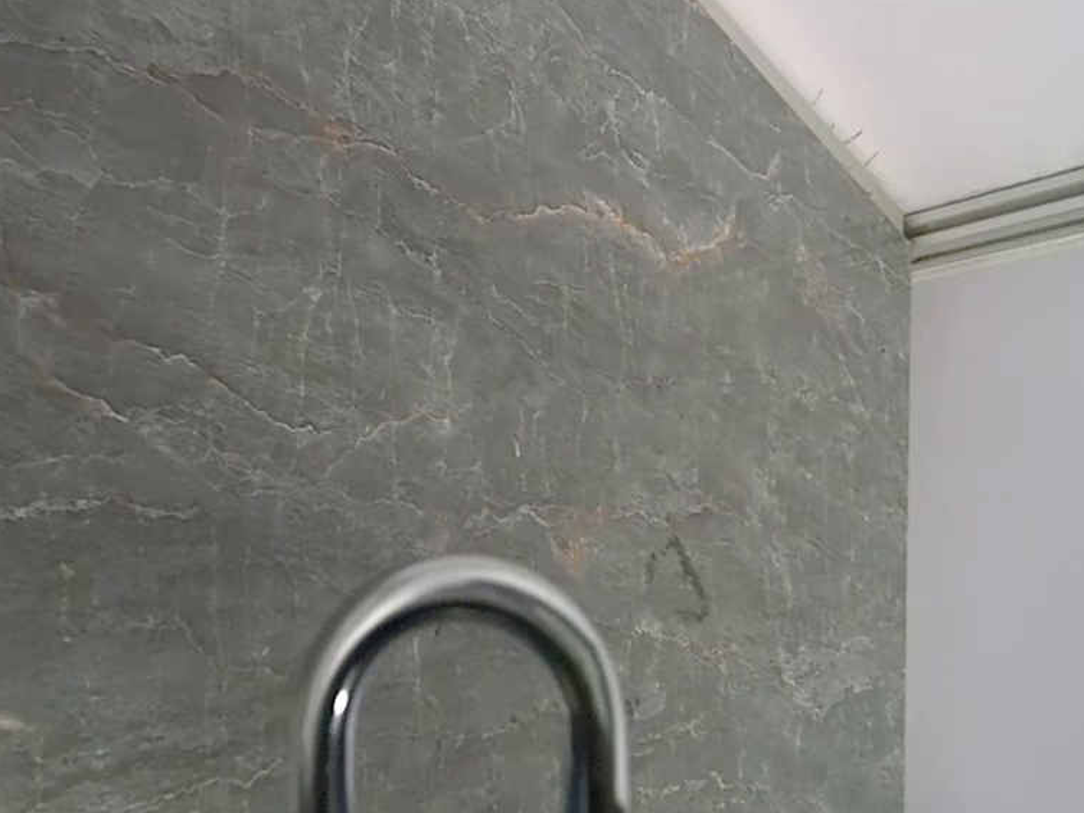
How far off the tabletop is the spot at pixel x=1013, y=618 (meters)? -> approximately 0.048 m
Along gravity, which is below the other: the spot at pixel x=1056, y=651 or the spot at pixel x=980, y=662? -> the spot at pixel x=980, y=662
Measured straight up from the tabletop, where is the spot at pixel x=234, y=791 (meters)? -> approximately 0.000 m
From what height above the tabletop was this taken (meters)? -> approximately 0.266 m
